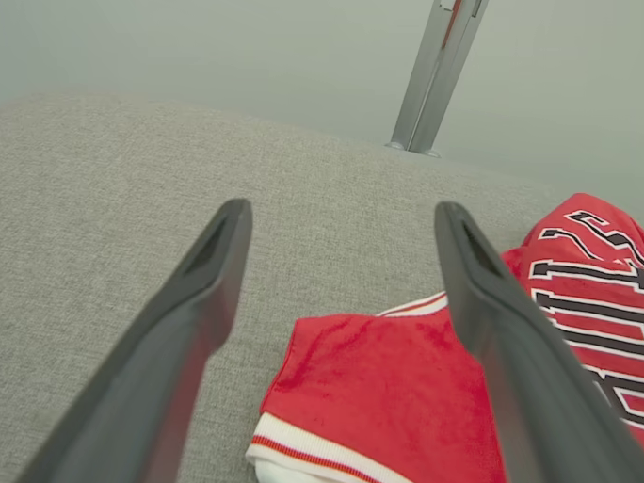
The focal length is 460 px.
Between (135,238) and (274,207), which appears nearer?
(135,238)

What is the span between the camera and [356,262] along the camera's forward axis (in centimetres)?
29.4

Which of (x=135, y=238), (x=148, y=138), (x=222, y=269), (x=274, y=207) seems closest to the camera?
(x=222, y=269)

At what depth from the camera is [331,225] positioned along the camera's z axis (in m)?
0.319

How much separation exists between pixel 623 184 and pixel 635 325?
68.0cm

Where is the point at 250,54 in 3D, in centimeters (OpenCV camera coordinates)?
(-11.4, -30.0, 70.7)

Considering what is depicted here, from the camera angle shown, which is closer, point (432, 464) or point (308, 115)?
point (432, 464)

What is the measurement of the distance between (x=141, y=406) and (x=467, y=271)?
0.187 ft

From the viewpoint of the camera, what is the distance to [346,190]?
36.0 centimetres

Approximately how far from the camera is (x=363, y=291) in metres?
0.276

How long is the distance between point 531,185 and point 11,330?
432 millimetres

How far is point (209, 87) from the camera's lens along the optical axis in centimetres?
74.4

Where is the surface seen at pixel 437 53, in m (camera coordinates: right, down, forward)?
(0.178, -0.291, 0.680)

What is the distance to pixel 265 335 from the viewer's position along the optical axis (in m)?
0.239

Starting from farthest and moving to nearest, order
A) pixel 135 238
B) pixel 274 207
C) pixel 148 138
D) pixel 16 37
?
pixel 16 37, pixel 148 138, pixel 274 207, pixel 135 238

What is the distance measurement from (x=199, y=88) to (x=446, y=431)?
69.1cm

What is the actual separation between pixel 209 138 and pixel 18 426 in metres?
0.259

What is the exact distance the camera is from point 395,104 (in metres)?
0.734

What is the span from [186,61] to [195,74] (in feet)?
0.080

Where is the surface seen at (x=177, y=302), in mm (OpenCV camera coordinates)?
(-23, 10, 76)

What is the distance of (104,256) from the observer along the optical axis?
0.855 ft

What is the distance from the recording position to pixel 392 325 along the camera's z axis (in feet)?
0.753
